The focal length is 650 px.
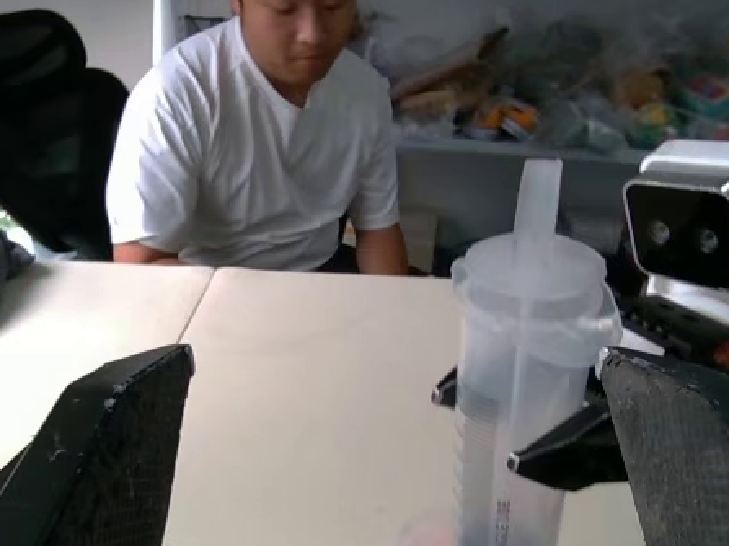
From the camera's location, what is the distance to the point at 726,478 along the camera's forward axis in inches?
2.77

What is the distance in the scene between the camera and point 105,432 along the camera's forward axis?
0.222 feet

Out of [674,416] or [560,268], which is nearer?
[674,416]

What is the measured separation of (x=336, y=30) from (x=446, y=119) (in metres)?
0.693

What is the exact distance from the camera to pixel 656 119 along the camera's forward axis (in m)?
1.551

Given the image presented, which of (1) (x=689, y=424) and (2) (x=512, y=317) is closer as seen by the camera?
(1) (x=689, y=424)

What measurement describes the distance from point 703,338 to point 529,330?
81 millimetres

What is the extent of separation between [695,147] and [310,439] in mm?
316

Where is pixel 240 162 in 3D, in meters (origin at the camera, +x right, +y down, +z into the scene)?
(-0.186, -0.164, 0.970)

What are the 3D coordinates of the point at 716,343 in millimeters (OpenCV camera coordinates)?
(118, 24, 219)

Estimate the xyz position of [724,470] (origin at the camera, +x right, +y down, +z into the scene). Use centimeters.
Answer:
(4.0, 2.2, 7.1)

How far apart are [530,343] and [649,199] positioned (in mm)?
89

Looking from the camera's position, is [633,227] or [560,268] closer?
[560,268]

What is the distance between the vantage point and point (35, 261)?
2.298 feet

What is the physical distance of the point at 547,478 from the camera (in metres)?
0.185

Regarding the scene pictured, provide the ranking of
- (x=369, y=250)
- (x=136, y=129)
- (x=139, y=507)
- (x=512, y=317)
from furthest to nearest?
(x=369, y=250) → (x=136, y=129) → (x=512, y=317) → (x=139, y=507)

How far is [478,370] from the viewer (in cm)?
18.7

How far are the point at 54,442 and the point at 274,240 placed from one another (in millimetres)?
1003

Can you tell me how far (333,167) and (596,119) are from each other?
773mm

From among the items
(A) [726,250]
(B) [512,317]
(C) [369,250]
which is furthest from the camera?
(C) [369,250]

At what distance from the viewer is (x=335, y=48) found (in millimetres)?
932

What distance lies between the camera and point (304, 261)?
44.04 inches

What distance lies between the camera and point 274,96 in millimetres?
966
